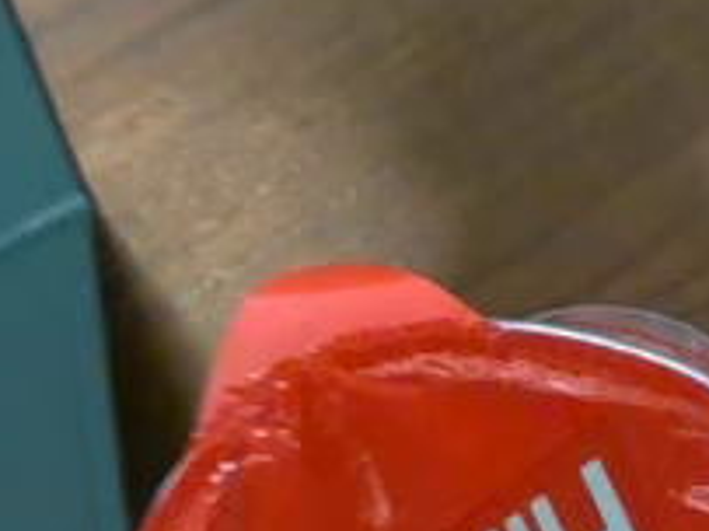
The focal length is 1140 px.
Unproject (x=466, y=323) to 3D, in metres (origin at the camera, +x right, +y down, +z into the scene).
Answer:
(0.009, 0.005, 0.093)

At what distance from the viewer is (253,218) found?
0.673 feet

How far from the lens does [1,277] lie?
214 mm

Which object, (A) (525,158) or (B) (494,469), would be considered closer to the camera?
(B) (494,469)

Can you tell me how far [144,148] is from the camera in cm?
21.2

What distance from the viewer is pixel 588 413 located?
0.294ft

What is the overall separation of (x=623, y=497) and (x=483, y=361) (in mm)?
16

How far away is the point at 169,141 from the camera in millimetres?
210

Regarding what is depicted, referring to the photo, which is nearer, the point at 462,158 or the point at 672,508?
the point at 672,508

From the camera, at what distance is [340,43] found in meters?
0.20

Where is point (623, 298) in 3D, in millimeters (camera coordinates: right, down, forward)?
(45, 6, 185)

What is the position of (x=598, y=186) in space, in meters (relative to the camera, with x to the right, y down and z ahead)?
(0.041, -0.013, 0.187)

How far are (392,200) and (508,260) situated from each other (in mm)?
23

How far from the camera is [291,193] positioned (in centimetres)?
20.3

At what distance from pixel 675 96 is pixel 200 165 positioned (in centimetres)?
8.5

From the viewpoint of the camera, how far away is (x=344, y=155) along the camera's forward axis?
7.90 inches

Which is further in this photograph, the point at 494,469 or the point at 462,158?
the point at 462,158

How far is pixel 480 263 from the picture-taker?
0.632 ft

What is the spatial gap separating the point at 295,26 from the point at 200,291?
5.0 cm

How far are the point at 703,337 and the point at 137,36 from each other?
4.50 inches
